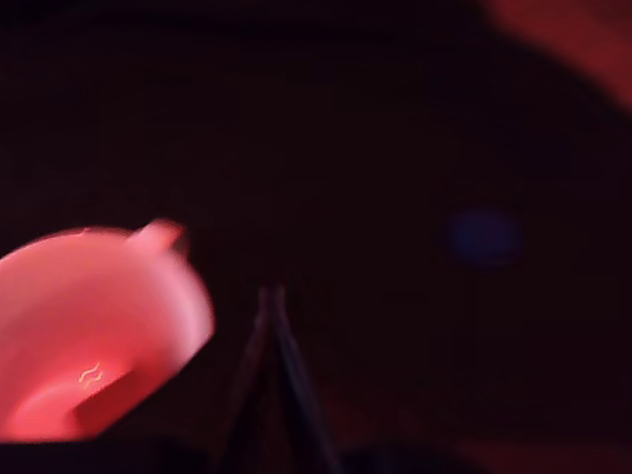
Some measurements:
Question: Mirror the photo across its vertical centre line. From the blue capsule seen at (487, 237), which way is the cup now, right or left?
a) left b) right
Answer: b

Question: From the camera's view, which of right or left makes the statement 'the cup lies to the ___ of the blue capsule seen at (487, 237)' untrue?
a) right b) left
Answer: a

